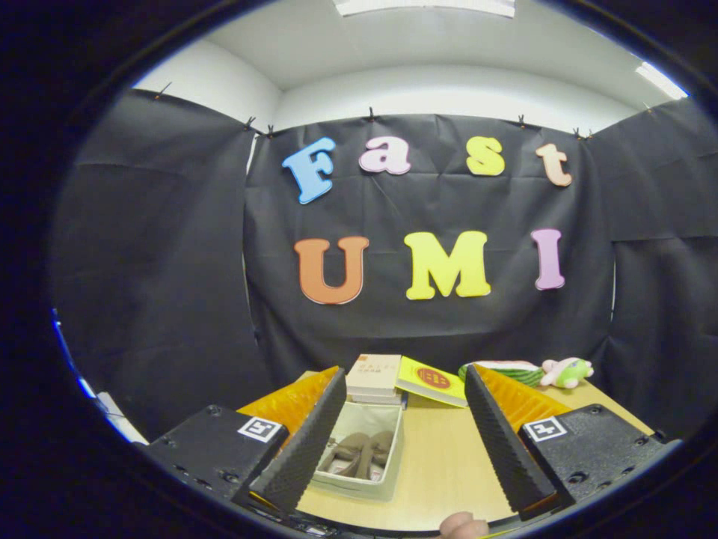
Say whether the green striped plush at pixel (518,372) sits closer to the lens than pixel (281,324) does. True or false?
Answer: true
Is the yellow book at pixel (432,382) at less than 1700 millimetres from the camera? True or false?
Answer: true
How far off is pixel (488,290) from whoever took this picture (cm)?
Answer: That's 93.0 centimetres.
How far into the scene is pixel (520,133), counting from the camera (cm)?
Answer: That's 90.3 centimetres.
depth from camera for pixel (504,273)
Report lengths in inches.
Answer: 35.9 inches.
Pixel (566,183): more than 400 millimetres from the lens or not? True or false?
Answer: true
